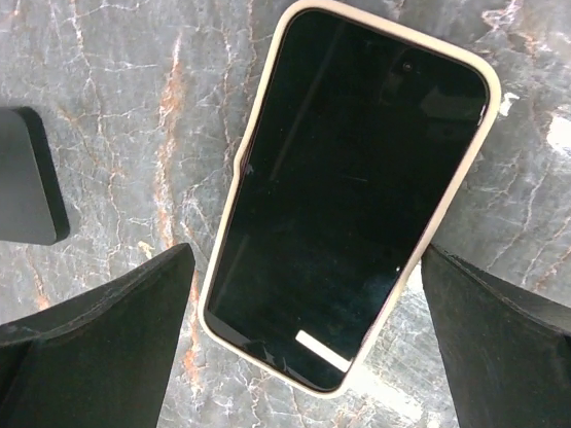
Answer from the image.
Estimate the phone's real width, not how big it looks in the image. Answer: about 79mm
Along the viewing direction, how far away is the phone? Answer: about 133mm
